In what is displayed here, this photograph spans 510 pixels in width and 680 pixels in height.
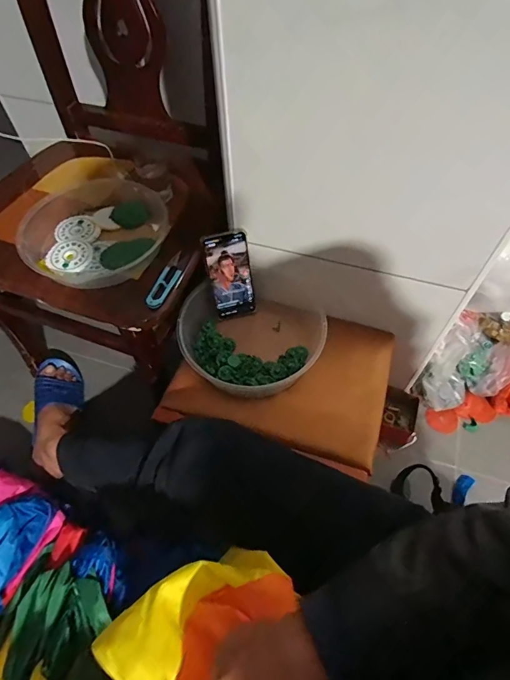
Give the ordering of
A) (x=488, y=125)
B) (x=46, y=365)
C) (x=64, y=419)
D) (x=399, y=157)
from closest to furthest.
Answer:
(x=488, y=125), (x=399, y=157), (x=64, y=419), (x=46, y=365)

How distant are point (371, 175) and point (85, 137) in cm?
58.3

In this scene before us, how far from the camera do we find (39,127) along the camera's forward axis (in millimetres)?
1002

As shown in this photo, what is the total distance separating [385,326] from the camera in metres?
0.759

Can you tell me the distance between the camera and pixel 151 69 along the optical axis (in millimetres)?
696

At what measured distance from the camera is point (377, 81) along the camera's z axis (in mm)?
510

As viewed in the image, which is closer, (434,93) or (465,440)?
(434,93)

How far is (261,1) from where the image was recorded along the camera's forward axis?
0.504m

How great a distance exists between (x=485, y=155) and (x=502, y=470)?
2.148 ft

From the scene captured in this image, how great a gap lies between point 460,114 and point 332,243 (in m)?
0.245

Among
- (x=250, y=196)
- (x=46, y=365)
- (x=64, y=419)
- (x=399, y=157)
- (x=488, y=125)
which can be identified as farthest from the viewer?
(x=46, y=365)

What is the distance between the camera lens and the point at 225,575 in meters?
0.431

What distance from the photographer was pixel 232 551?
49.7 centimetres

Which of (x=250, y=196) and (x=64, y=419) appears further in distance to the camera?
(x=64, y=419)

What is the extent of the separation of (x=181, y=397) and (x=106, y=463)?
7.42 inches

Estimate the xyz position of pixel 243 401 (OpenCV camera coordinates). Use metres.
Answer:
(-0.019, 0.102, 0.677)

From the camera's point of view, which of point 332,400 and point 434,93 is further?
point 332,400

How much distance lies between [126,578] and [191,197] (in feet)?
2.210

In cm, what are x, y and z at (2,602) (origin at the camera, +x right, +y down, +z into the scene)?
(-38.3, 39.7, 61.9)

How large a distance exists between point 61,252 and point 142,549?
52.0 centimetres

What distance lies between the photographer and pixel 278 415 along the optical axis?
2.208ft

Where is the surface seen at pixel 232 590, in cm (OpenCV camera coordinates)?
(-2.3, 26.0, 42.3)

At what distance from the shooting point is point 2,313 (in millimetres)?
792
